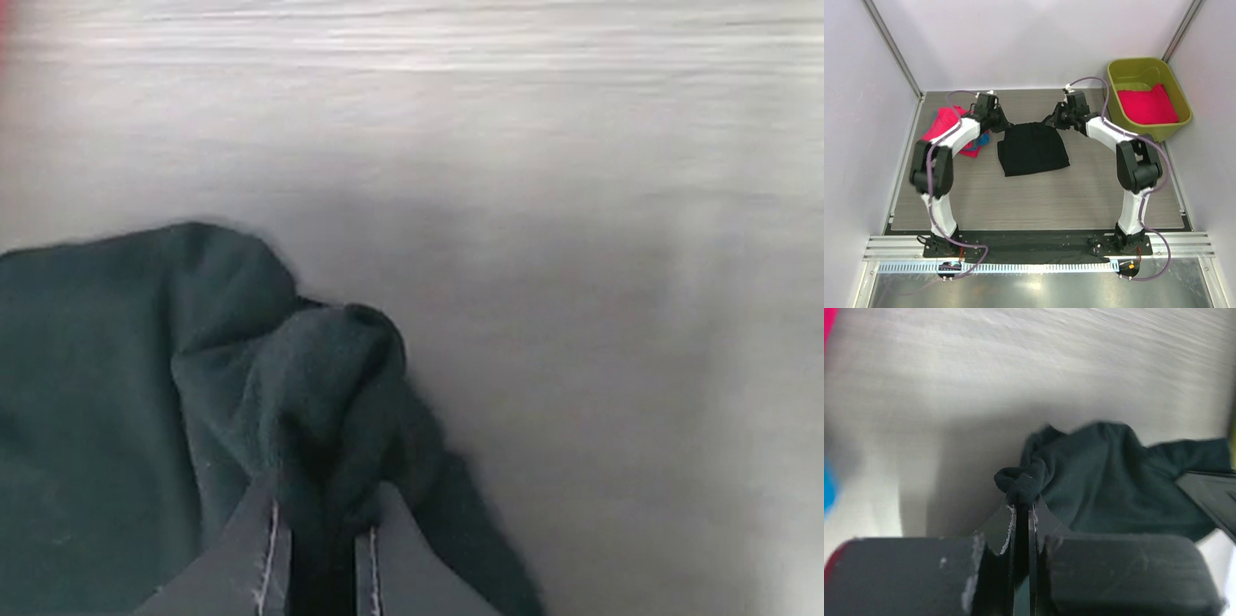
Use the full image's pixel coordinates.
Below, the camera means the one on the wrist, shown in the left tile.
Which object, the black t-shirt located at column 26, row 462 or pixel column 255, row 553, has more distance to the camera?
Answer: The black t-shirt located at column 26, row 462.
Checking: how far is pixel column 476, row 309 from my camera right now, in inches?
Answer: Roughly 9.3 in.
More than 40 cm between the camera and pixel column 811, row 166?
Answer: No.
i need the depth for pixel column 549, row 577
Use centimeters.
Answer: Roughly 22.7 cm.
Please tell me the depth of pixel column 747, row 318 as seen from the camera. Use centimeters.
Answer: Roughly 20.4 cm.
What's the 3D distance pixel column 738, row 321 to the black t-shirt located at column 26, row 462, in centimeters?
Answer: Roughly 17.5 cm.
